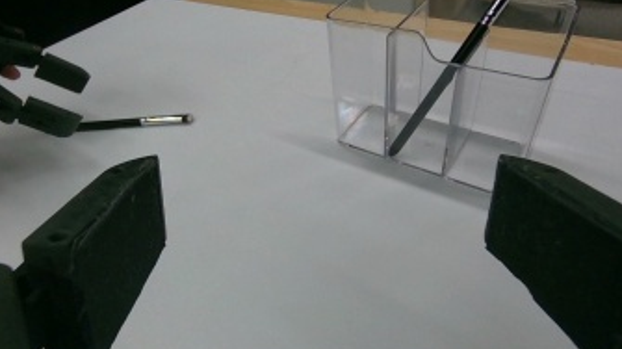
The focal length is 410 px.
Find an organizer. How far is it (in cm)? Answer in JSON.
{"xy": [455, 142], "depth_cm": 24.6}
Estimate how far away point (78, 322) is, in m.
0.064
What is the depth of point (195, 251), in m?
0.251
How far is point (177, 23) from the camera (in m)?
0.555
